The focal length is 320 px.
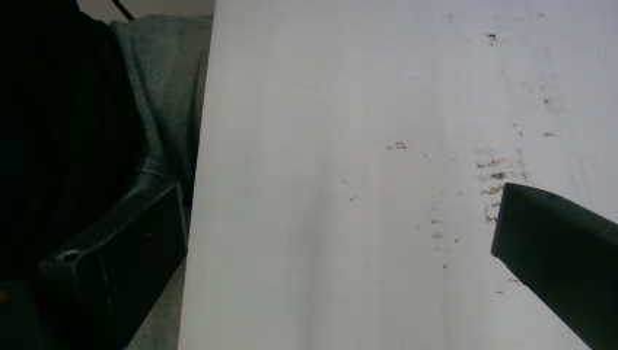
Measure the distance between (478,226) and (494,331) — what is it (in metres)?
0.072

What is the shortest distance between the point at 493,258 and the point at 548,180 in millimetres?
81

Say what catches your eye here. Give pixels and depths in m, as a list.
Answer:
- matte white tabletop [350, 146]: 0.254 m

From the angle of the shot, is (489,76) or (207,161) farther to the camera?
(489,76)

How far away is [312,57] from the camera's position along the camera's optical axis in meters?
0.278

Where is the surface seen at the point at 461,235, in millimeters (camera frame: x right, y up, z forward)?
(114, -45, 235)

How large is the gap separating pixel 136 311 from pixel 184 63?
358mm

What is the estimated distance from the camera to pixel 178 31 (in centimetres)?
38.0

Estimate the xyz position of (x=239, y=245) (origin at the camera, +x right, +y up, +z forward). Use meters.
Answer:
(-0.050, -0.052, 0.230)

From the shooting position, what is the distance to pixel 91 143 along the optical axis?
0.301m

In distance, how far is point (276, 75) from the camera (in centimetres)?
27.3

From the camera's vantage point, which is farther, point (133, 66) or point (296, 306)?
point (133, 66)

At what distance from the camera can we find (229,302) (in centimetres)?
21.9

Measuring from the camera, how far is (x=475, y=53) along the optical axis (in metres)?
0.283

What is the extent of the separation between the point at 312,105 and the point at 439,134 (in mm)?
107

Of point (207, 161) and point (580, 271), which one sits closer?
point (580, 271)

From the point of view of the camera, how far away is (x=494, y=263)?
0.753 feet

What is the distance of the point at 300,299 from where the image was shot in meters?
0.220
